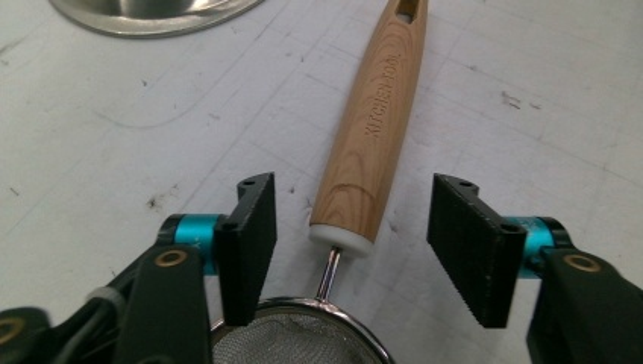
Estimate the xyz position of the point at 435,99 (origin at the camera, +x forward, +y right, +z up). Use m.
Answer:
(0.136, 0.047, 0.034)

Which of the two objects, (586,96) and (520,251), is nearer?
(520,251)

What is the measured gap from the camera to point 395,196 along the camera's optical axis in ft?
0.396

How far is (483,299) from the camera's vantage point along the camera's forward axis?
70mm

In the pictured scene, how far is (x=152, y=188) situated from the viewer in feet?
0.413

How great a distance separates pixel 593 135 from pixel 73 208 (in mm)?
202

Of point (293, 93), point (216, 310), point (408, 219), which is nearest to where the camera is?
point (216, 310)

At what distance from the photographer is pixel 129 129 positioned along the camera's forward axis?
0.448 ft

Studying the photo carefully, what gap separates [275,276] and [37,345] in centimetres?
6.8

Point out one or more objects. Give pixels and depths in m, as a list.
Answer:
- strainer (304, 334): 0.104 m
- wooden handle (375, 129): 0.110 m

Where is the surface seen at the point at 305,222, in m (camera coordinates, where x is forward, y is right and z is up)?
(0.118, -0.006, -0.014)

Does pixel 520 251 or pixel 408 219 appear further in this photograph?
pixel 408 219

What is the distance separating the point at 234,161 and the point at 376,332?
0.262 ft

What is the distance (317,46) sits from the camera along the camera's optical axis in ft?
0.491

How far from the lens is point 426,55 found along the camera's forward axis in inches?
5.71

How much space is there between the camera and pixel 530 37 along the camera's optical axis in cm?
14.7

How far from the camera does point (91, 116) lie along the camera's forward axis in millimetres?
140

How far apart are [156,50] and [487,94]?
0.149 meters
